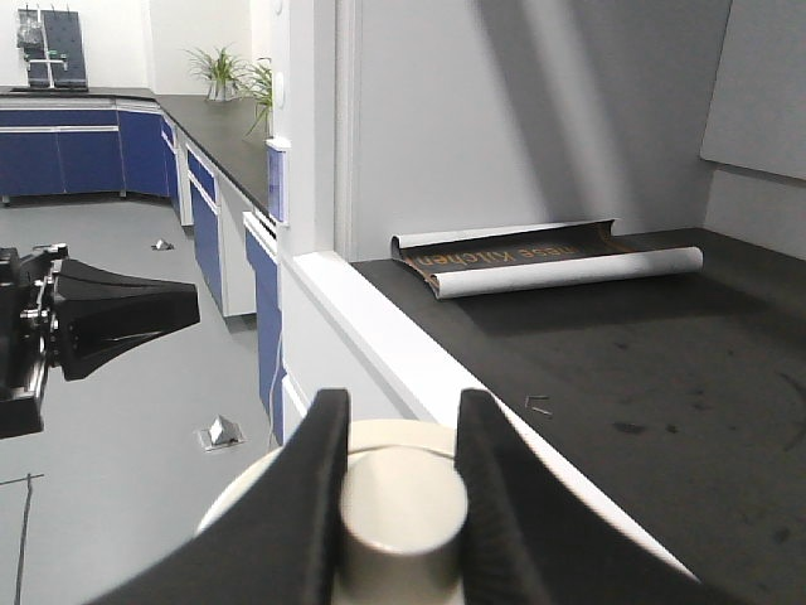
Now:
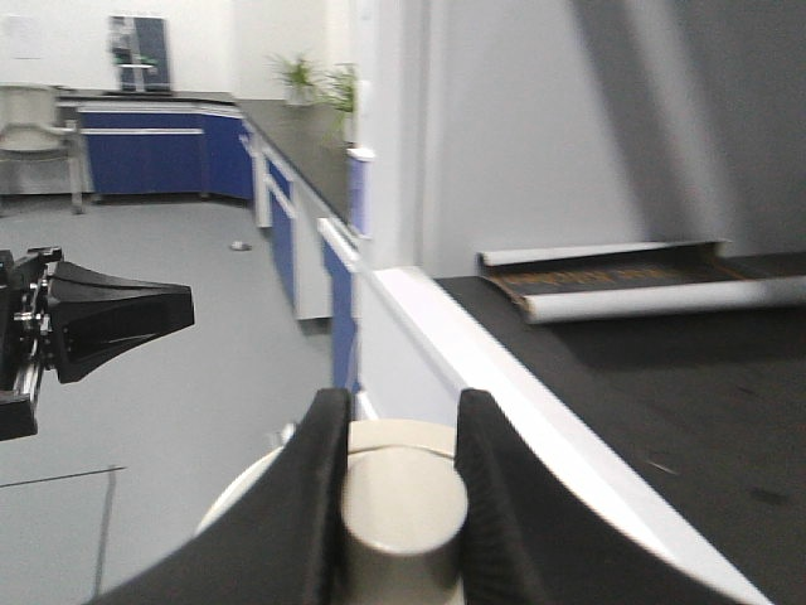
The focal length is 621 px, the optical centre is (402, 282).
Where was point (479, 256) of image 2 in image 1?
[393, 240]
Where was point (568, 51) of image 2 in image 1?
[468, 47]
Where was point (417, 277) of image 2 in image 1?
[335, 262]
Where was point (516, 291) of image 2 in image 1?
[428, 271]
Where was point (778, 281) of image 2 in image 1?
[657, 253]
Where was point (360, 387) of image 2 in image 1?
[285, 373]
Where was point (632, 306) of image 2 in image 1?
[529, 279]
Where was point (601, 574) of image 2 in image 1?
on the gripper
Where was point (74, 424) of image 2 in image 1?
out of view
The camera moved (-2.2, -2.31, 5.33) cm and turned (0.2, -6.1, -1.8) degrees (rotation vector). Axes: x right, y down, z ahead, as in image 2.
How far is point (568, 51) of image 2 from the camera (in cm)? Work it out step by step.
Same point in image 1: (468, 47)
Lens distortion: small
Corrected for the turn = (468, 47) rotated by (-0.2, 6.1, 1.8) degrees = (543, 49)
Shift in x = 543 − 568 = -25 px
Pixels from centre = 543 − 402 = 141 px
Depth = (focal length × move right − pixels from centre × move ahead) ÷ shift = (621 × (-2.2) − 141 × 5.33) ÷ (-25) = (-1366.2 − 751.53) ÷ (-25) = -2117.73 ÷ (-25) = 84.7 cm
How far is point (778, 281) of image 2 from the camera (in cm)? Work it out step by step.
Same point in image 1: (657, 253)
Lens distortion: small
Corrected for the turn = (657, 253) rotated by (-0.2, 6.1, 1.8) degrees = (739, 263)
Shift in x = 739 − 778 = -39 px
Pixels from centre = 739 − 402 = 337 px
Depth = (focal length × move right − pixels from centre × move ahead) ÷ shift = (621 × (-2.2) − 337 × 5.33) ÷ (-39) = (-1366.2 − 1796.21) ÷ (-39) = -3162.41 ÷ (-39) = 81.1 cm
